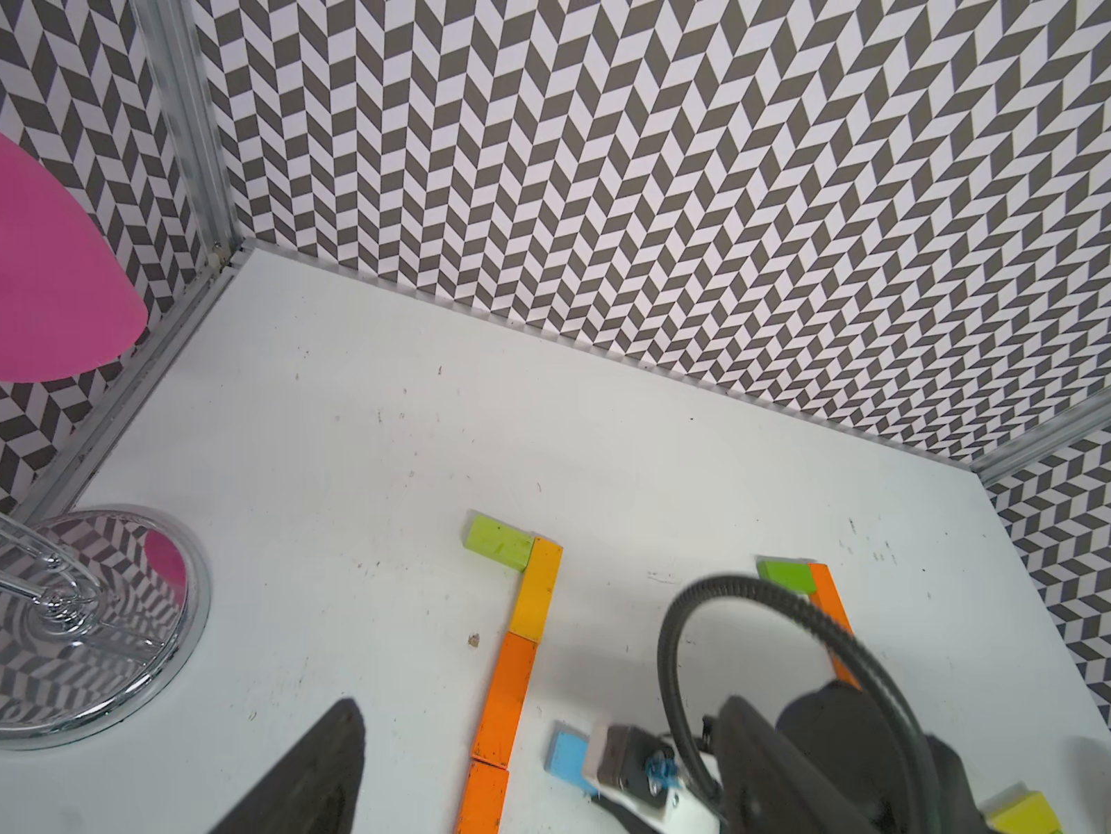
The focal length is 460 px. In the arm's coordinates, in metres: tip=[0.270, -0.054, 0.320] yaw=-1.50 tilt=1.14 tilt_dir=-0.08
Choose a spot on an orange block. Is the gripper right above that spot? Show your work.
Orange block: at (496, 737)
Where the gripper would land: (389, 789)
Error right in the image ≈ 0.073 m
Error up in the image ≈ 0.032 m
Image right, in the arm's axes = (cos(yaw), sin(yaw)) = (cos(-1.50), sin(-1.50)) = (0.071, -0.997)
Image up, in the arm's axes = (-sin(yaw), cos(yaw)) = (0.997, 0.071)
Move = error right · image right + error up · image up = 0.073 · (0.071, -0.997) + 0.032 · (0.997, 0.071) = (0.037, -0.071) m
Target = tip + move = (0.270, -0.054) + (0.037, -0.071) = (0.307, -0.125) m
Distance to move = √(0.037² + (-0.071)²) = 0.080 m
Lined up (within 0.02 m)? 0.080 ≥ 0.02, so no
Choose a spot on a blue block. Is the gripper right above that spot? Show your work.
Blue block: at (565, 757)
Where the gripper would land: (389, 789)
Error right in the image ≈ 0.132 m
Error up in the image ≈ 0.022 m
Image right, in the arm's axes = (cos(yaw), sin(yaw)) = (cos(-1.50), sin(-1.50)) = (0.071, -0.997)
Image up, in the arm's axes = (-sin(yaw), cos(yaw)) = (0.997, 0.071)
Move = error right · image right + error up · image up = 0.132 · (0.071, -0.997) + 0.022 · (0.997, 0.071) = (0.031, -0.130) m
Target = tip + move = (0.270, -0.054) + (0.031, -0.130) = (0.301, -0.184) m
Distance to move = √(0.031² + (-0.130)²) = 0.134 m
Lined up (within 0.02 m)? 0.134 ≥ 0.02, so no
